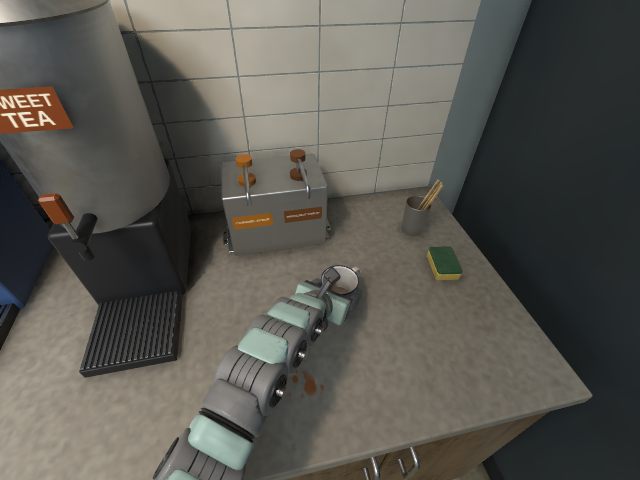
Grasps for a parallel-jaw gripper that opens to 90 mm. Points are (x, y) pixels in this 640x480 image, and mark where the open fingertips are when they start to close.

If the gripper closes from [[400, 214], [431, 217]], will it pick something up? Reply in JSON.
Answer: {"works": true}

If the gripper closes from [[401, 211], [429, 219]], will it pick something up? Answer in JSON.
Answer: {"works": true}

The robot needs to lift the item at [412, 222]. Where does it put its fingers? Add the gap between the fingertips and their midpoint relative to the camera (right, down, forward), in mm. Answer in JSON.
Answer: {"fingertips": [[399, 212], [430, 221]], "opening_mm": 90, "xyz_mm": [269, -65, 963]}

